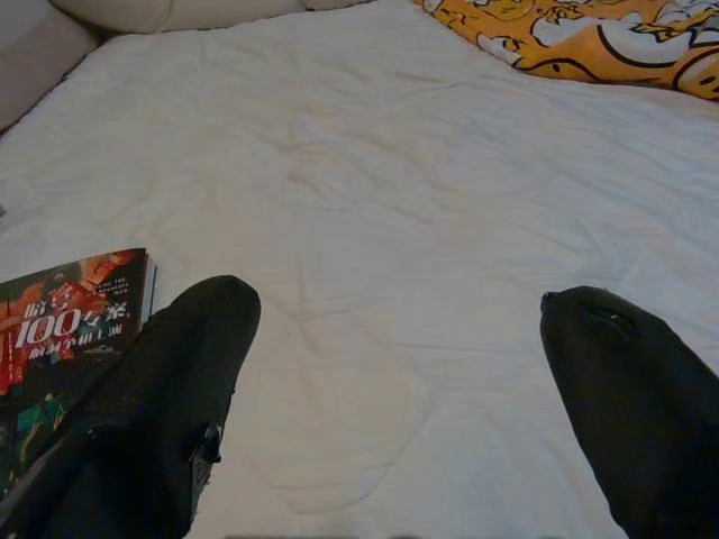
Operator: Find the depth of the book at 66,337. (Unit: centimeters) Return JSON.
Robot: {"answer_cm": 33.2}
Operator: Estimate the true distance between the spot at 692,208 and the book at 66,337. (Unit: centimeters) Return JSON.
Robot: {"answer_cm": 52.6}
Operator: What depth does the camera see the spot at 384,85 at? (Unit: centimeters) Return JSON.
Robot: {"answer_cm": 69.2}
Operator: How far does the spot at 582,303 lie from the point of view of this shot? (Unit: centimeters) Return JSON.
Robot: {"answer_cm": 9.0}
Operator: distance from camera to the spot at 381,307? (Unit: centimeters) Return JSON.
Robot: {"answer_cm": 36.0}
Operator: What is the depth value of the spot at 338,476? (Unit: centimeters) Return JSON.
Robot: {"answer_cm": 27.0}
Operator: depth of the spot at 519,93
(Unit: centimeters) Return JSON.
Robot: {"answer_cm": 62.6}
